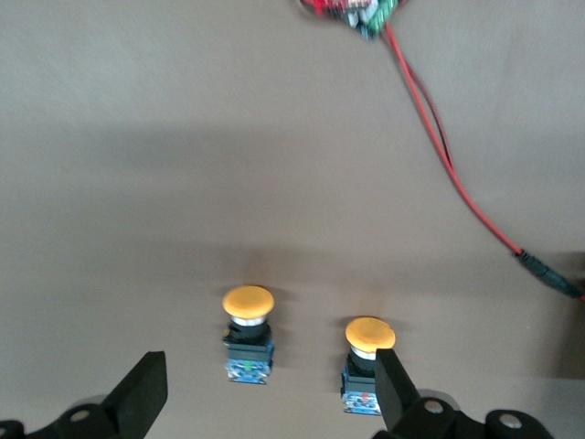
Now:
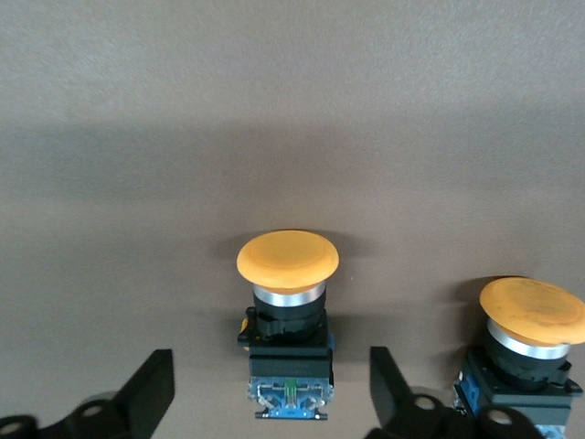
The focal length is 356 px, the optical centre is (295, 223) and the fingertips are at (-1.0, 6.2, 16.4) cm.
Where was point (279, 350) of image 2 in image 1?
[242, 346]
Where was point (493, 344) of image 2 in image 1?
[351, 351]
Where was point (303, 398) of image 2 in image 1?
[254, 372]
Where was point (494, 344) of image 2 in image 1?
[351, 351]
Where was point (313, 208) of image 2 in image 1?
[265, 276]
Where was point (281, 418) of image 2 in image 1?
[243, 382]
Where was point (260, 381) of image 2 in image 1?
[232, 361]
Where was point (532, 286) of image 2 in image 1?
[373, 322]
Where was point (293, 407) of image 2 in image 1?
[249, 376]
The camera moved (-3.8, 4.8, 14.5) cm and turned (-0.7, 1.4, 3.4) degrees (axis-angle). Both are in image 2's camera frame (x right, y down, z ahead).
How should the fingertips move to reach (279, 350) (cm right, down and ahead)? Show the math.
In image 1: (242, 346)
Lens distortion: small
With the camera's turn undone = (242, 346) rotated by (0.7, -1.4, -3.4) degrees = (241, 345)
Disparity in x = 241 - 279 = -38 px
Pixels from centre = 241 - 295 = -54 px
Depth = (focal length * move right - pixels from centre * move ahead) / disparity = (356 * (-3.8) - (-54) * 14.5) / (-38) = (-1352.8 - (-783)) / (-38) = -569.8 / (-38) = 15.0 cm
Right of the camera = (x - centre x) * depth / focal length = (279 - 295) * 15.0 / 356 = -0.7 cm
Down from the camera = (y - centre y) * depth / focal length = (350 - 223) * 15.0 / 356 = 5.4 cm
Offset = (right, down, depth) - fingertips = (-0.7, 5.4, 15.0) - (-1.0, 6.2, 16.4) = (0.3, -0.8, -1.4) cm
Is that point where the fingertips would close? maybe
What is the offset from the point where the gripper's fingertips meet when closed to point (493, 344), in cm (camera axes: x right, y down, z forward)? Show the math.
In image 1: (351, 351)
Lens distortion: small
With the camera's turn undone = (351, 351) rotated by (0.7, -1.4, -3.4) degrees = (349, 342)
Disparity in x = 349 - 493 = -144 px
Pixels from centre = 349 - 295 = 54 px
Depth = (focal length * move right - pixels from centre * move ahead) / disparity = (356 * (-3.8) - 54 * 14.5) / (-144) = (-1352.8 - 783) / (-144) = -2135.8 / (-144) = 14.8 cm
Right of the camera = (x - centre x) * depth / focal length = (493 - 295) * 14.8 / 356 = 8.2 cm
Down from the camera = (y - centre y) * depth / focal length = (344 - 223) * 14.8 / 356 = 5.0 cm
Offset = (right, down, depth) - fingertips = (8.2, 5.0, 14.8) - (-1.0, 6.2, 16.4) = (9.2, -1.2, -1.6) cm
Is that point where the fingertips would close? no
